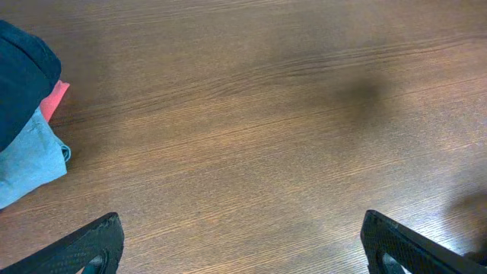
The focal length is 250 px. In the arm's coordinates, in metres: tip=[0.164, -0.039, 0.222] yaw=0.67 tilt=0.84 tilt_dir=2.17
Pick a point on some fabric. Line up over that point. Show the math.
Fabric: at (34, 157)
Spot straight below the gripper: (229, 231)
Offset right in the picture ~ -0.219 m
Offset up in the picture ~ 0.075 m
Picture right, in the arm's axes = (cos(yaw), sin(yaw)) = (cos(0.67), sin(0.67)) = (0.784, 0.621)
Picture up, in the arm's axes = (-sin(yaw), cos(yaw)) = (-0.621, 0.784)
Move = offset right * picture right + offset up * picture up = -0.219 * (0.784, 0.621) + 0.075 * (-0.621, 0.784) = (-0.218, -0.077) m
New position = tip + move = (0.164, -0.039) + (-0.218, -0.077) = (-0.054, -0.116) m
Distance to move = sqrt((-0.218)**2 + (-0.077)**2) = 0.231 m
Already lined up (within 0.02 m)? 0.231 >= 0.02, so no
